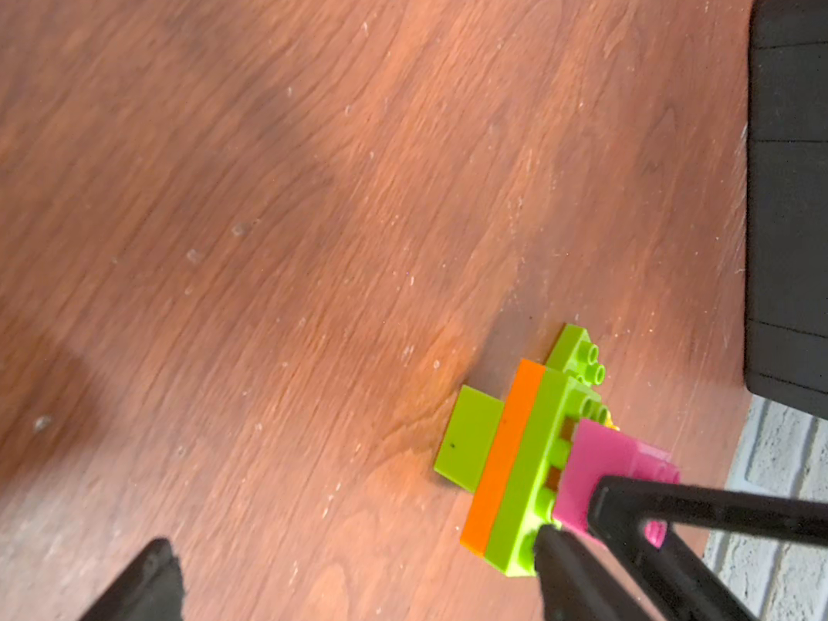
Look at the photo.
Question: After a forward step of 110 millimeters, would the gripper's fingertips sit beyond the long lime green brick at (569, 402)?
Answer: Yes

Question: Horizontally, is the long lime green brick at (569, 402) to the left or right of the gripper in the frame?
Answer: Right

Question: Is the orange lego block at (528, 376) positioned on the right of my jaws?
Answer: Yes

